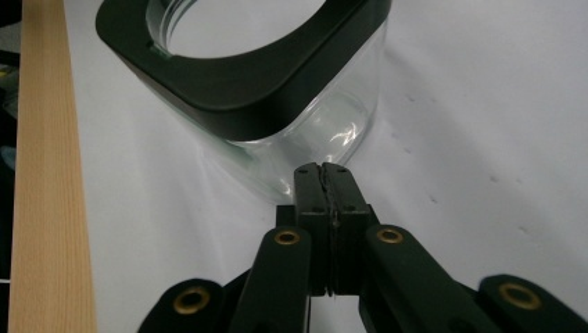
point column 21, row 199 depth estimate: 0.19 m
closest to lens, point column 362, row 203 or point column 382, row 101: Point column 362, row 203
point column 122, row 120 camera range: 0.18 m
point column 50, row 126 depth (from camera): 0.21 m
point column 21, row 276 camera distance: 0.16 m
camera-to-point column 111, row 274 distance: 0.15 m
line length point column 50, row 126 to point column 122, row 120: 0.08 m
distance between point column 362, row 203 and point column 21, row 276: 0.19 m
